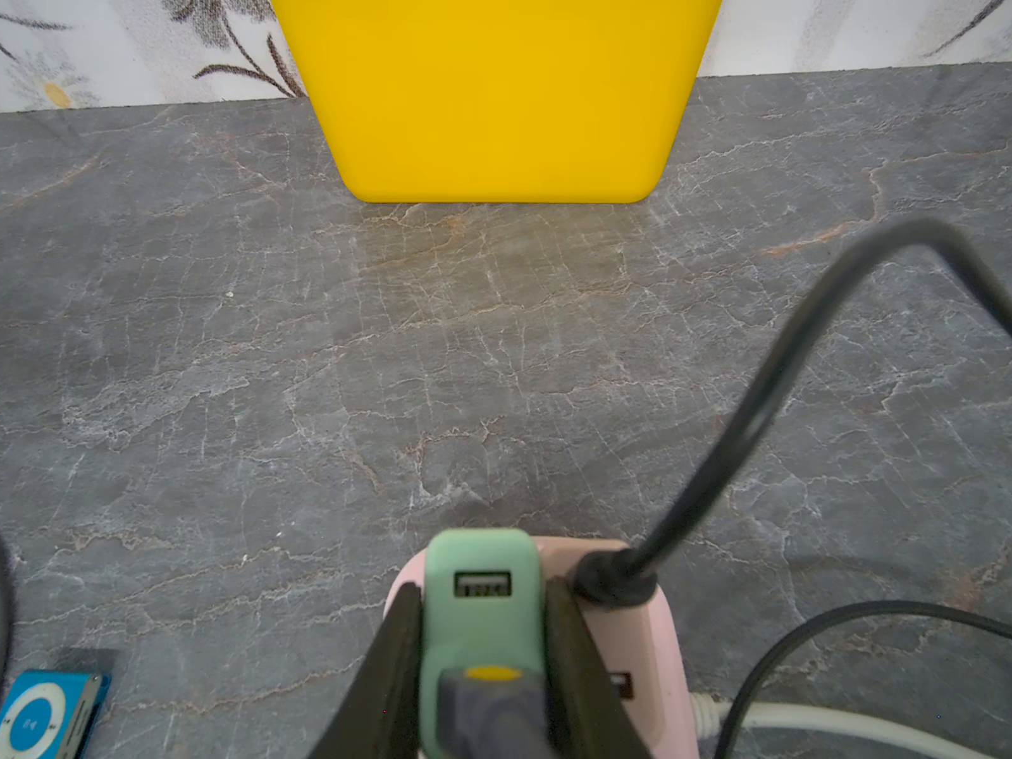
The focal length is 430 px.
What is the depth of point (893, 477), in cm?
18.2
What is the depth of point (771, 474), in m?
0.186
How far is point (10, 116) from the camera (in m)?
0.382
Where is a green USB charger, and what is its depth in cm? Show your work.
Pixel: (482, 589)
Endpoints: (422, 643), (543, 643)
Apparent span = 543 - 422 = 121 px
Actual span ≈ 2.2 cm
Distance from the camera = focal length × actual span / apparent span = 430 × 2.2 / 121 = 7.8 cm
